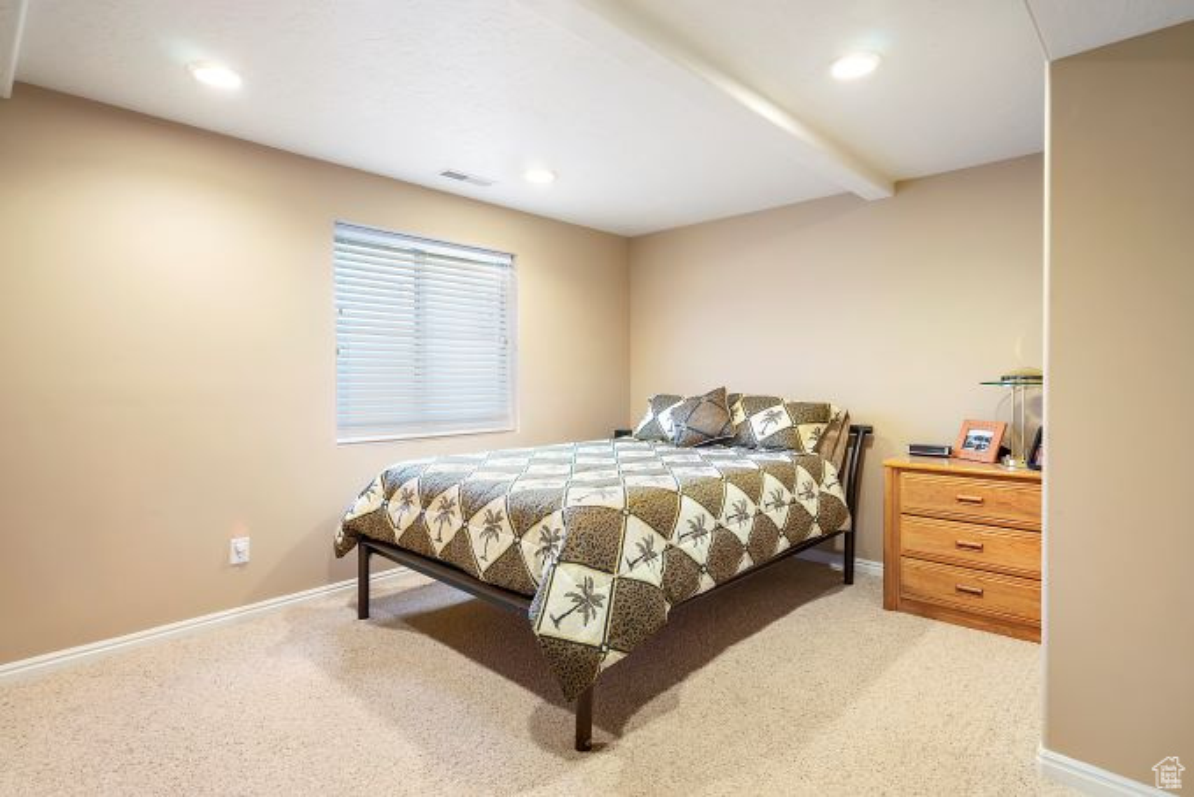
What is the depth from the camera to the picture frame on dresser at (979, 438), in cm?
300.8
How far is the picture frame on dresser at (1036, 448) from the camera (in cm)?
275.4
